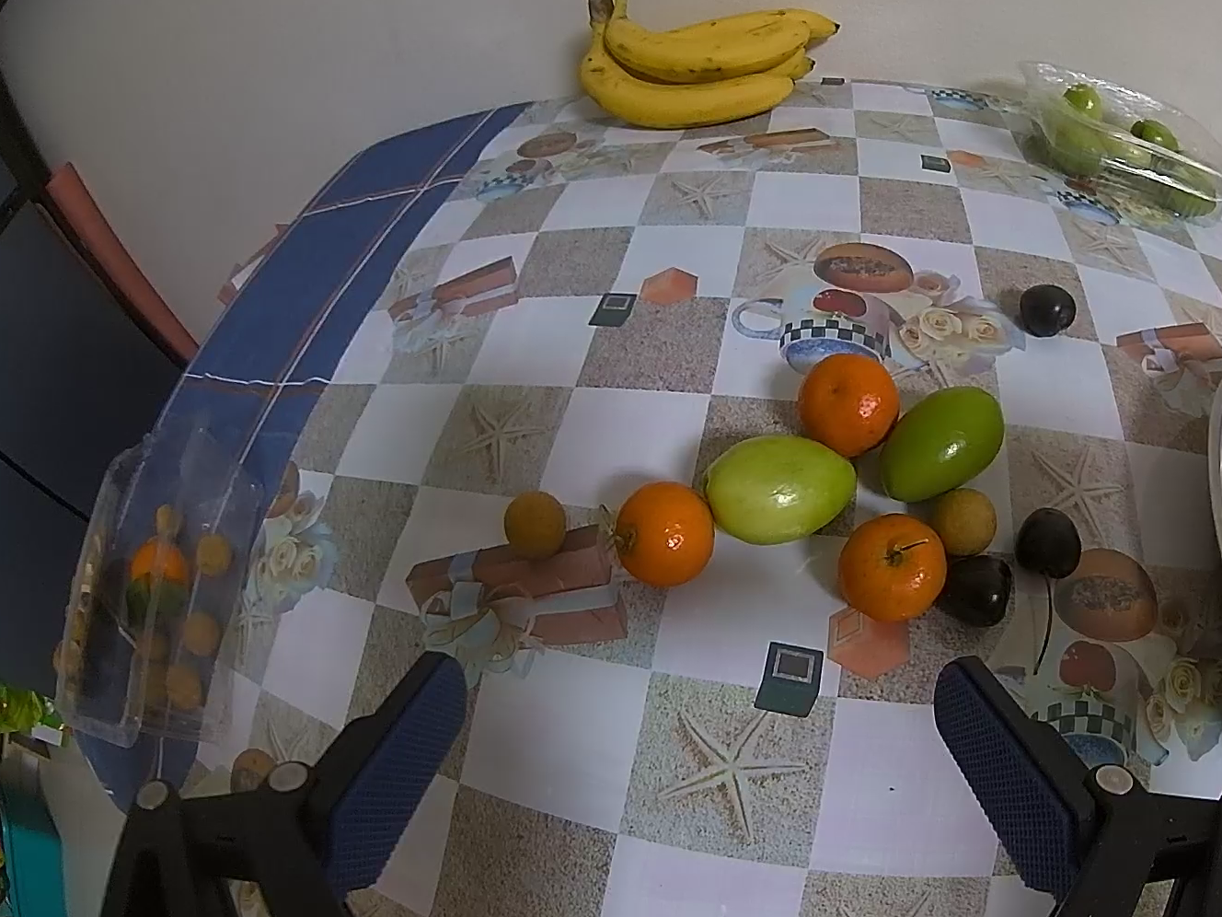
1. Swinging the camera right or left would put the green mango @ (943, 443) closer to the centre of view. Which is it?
Right.
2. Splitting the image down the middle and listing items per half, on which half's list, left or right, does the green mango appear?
Right.
